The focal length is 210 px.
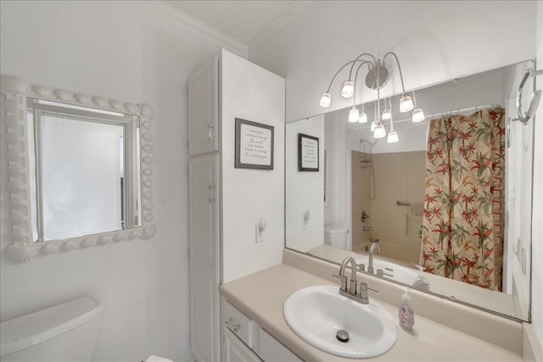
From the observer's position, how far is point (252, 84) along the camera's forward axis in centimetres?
136

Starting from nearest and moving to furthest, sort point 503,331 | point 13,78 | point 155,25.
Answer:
point 503,331
point 13,78
point 155,25

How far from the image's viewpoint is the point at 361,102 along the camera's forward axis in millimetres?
1213

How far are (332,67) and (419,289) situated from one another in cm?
129

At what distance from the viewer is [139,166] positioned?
1.34 m

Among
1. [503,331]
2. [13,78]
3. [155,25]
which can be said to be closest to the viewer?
[503,331]

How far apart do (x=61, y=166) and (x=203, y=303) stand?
1.14 m

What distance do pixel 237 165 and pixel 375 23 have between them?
1.08 m

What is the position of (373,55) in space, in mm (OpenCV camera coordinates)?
(553, -679, 1154)

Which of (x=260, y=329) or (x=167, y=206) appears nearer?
(x=260, y=329)

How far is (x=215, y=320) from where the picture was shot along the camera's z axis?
4.26 ft

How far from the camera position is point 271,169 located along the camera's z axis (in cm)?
147

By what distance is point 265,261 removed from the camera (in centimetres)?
146

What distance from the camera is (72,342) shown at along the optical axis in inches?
39.6

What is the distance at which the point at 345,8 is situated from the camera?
49.7 inches

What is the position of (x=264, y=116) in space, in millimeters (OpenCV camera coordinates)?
(-49, -434, 1438)

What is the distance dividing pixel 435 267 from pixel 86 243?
70.3 inches

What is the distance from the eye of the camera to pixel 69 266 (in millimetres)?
1144

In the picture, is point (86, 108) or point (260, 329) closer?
point (260, 329)

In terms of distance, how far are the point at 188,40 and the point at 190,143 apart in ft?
2.54

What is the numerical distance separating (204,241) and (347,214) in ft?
3.03

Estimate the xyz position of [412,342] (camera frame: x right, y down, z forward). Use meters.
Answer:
(0.52, 0.59, 0.79)

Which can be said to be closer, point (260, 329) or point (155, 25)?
point (260, 329)
